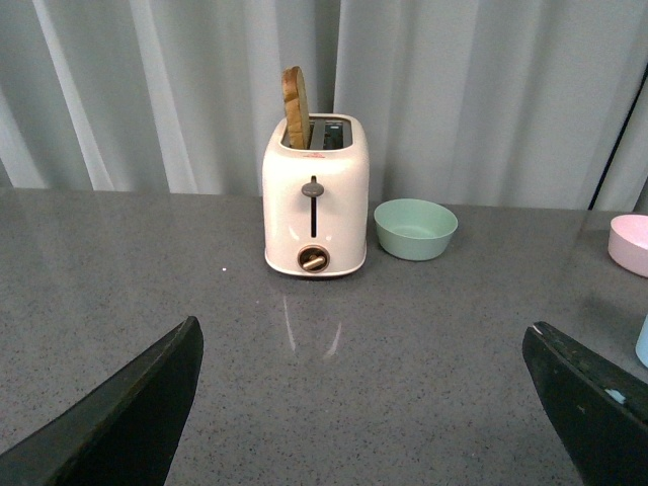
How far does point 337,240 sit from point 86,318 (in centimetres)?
30.7

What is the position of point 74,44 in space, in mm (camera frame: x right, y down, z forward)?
(-385, -316, 618)

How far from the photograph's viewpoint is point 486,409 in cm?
36.8

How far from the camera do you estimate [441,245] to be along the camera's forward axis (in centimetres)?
56.1

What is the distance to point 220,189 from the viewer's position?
764 mm

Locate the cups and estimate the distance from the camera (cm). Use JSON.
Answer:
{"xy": [643, 343], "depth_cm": 42.4}

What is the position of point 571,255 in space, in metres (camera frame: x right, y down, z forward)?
(0.370, 0.010, 0.598)

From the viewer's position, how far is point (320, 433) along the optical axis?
0.34m

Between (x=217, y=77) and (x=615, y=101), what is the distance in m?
0.64

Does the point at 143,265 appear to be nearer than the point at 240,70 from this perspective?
Yes

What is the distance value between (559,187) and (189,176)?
66.4cm

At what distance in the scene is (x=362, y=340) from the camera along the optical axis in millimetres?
441

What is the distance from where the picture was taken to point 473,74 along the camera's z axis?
1.996ft

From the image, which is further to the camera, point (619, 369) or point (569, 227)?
point (569, 227)

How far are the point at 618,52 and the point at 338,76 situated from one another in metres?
0.41

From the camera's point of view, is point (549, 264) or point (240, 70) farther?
point (240, 70)

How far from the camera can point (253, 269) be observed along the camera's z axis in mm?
552

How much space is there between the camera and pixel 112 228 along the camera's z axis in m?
0.65
